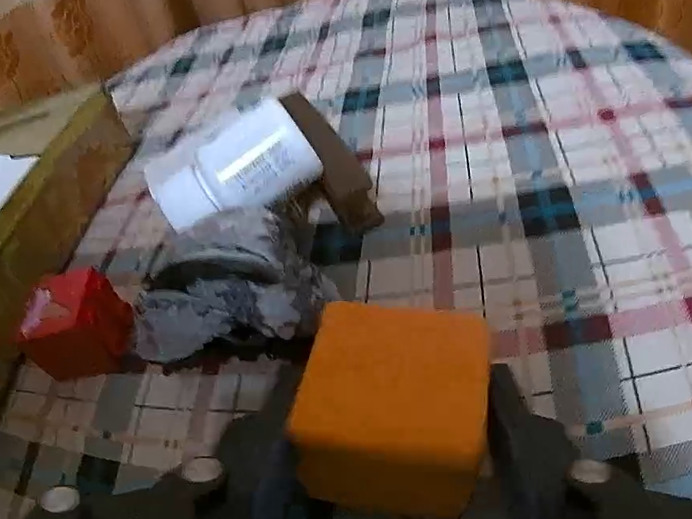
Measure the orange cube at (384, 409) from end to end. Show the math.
True span ~ 3.9 cm
Endpoints: (294, 401), (485, 419)
Span in pixels = sqrt((485 - 294)**2 + (419 - 401)**2) = 192 px
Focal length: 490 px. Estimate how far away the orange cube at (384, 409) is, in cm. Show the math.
Distance = focal length * true span / span in pixels = 490 * 3.9 / 192 = 10.0 cm
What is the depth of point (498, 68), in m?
0.25
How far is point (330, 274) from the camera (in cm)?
18.2
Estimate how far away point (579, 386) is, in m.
0.13
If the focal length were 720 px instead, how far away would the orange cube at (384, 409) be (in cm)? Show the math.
Distance = focal length * true span / span in pixels = 720 * 3.9 / 192 = 14.6 cm
